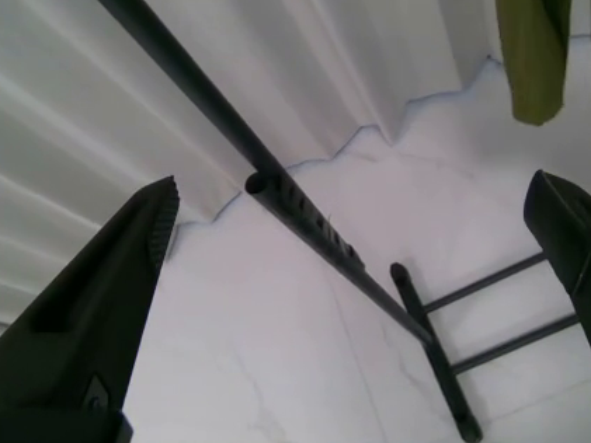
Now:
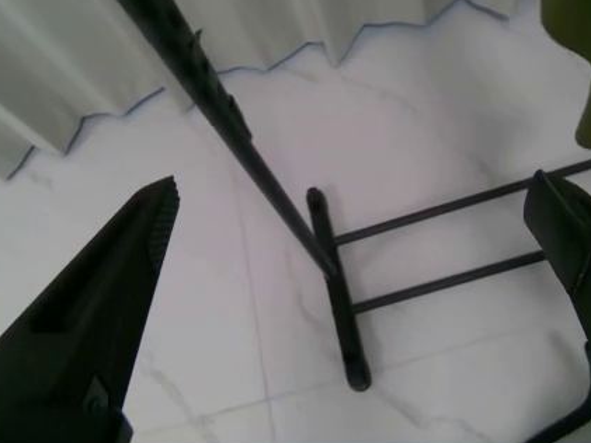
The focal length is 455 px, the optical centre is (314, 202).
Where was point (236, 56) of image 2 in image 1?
[302, 151]
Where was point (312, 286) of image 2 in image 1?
[411, 354]
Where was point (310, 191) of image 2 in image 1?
[393, 266]
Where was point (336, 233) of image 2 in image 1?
[423, 302]
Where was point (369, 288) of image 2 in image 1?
[463, 348]
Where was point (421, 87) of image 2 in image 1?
[473, 154]
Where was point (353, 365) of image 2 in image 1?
[464, 423]
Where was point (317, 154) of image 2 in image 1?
[391, 230]
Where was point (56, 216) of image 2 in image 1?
[171, 314]
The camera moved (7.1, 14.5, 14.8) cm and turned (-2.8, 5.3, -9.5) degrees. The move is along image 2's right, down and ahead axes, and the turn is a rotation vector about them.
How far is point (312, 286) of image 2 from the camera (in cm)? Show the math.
Same point in image 1: (411, 354)
Lens distortion: small
Corrected for the turn = (411, 354) rotated by (2.8, -5.3, 9.5) degrees = (343, 338)
Parallax in y = 338 − 286 = 52 px
Pixels from centre = 338 − 202 = 136 px
Depth = (focal length × move down − pixels from centre × move ahead) ÷ parallax = (455 × 14.5 − 136 × 14.8) ÷ 52 = (6597.5 − 2012.8) ÷ 52 = 4584.7 ÷ 52 = 88.2 cm
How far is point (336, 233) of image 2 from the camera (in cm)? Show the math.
Same point in image 1: (423, 302)
Lens distortion: small
Corrected for the turn = (423, 302) rotated by (2.8, -5.3, 9.5) degrees = (363, 290)
Parallax in y = 290 − 233 = 57 px
Pixels from centre = 290 − 202 = 88 px
Depth = (focal length × move down − pixels from centre × move ahead) ÷ parallax = (455 × 14.5 − 88 × 14.8) ÷ 57 = (6597.5 − 1302.4) ÷ 57 = 5295.1 ÷ 57 = 92.9 cm
